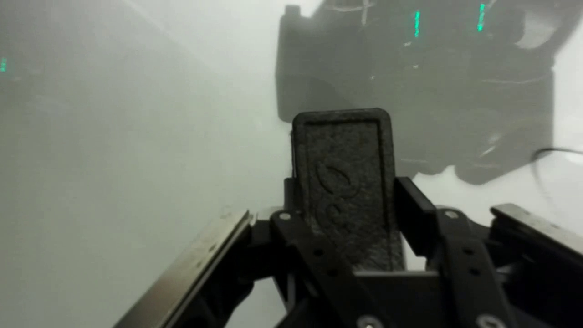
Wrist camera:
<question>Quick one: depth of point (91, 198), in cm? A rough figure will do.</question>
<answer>The depth is 34 centimetres.</answer>
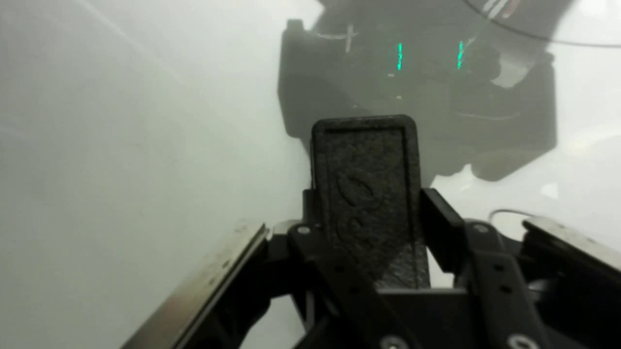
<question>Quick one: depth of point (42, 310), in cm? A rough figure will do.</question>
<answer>The depth is 33 centimetres.</answer>
